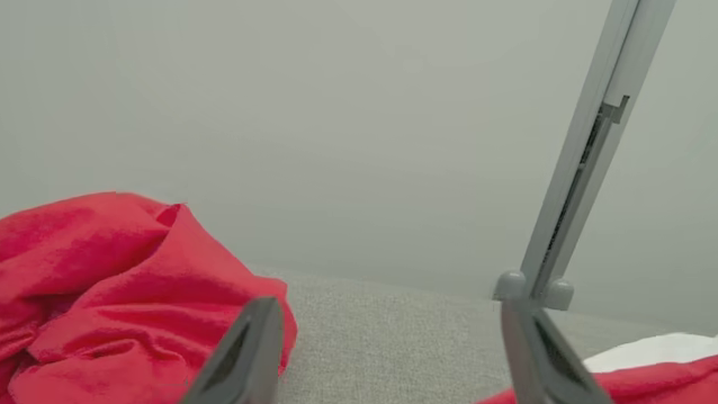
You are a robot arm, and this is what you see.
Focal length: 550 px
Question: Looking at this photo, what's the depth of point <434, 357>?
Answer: 34.1 centimetres

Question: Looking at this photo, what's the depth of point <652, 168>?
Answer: 70.5 centimetres

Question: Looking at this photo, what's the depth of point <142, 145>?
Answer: 73.1 centimetres

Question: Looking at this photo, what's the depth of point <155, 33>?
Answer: 68.0 centimetres

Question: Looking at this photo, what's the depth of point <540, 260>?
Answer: 76.7 centimetres

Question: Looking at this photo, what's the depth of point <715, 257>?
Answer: 74.6 centimetres

